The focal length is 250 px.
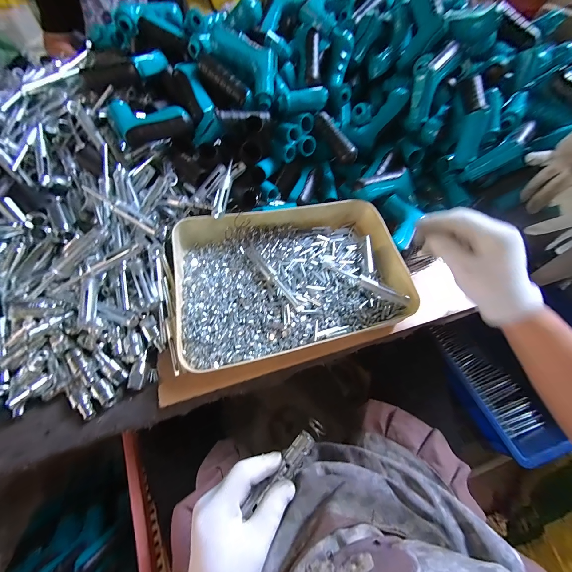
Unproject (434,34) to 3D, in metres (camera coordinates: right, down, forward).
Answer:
(0.258, -0.438, 0.433)

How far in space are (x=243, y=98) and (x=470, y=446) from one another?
0.867m

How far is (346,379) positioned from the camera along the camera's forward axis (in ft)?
2.763

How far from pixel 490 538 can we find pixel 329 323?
0.362 metres

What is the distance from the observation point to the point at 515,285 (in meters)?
0.248

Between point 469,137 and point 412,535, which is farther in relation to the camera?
point 469,137

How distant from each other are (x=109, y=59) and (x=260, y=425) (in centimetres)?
97.7

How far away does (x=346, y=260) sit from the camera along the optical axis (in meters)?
0.406

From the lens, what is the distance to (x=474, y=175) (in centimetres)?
44.5

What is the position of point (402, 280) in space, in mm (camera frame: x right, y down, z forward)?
(171, -8, 366)

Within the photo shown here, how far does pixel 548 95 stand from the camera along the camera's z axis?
1.405ft

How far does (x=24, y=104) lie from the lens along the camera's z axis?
1.410 feet

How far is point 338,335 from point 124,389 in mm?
289

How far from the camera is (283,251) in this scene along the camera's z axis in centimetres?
41.0

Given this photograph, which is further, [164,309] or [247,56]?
[247,56]

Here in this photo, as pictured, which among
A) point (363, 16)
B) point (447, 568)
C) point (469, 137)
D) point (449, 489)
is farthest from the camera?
point (363, 16)

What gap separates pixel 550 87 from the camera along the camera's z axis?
1.383ft

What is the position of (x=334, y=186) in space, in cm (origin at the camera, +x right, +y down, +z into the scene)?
(9.6, -19.8, 49.4)

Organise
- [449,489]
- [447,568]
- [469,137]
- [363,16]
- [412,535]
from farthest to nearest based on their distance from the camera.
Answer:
1. [363,16]
2. [469,137]
3. [449,489]
4. [412,535]
5. [447,568]

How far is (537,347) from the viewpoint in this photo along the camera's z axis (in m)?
0.254

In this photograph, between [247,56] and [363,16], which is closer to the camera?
[247,56]

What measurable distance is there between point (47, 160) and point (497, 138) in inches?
31.18

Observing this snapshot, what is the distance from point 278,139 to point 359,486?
583 mm
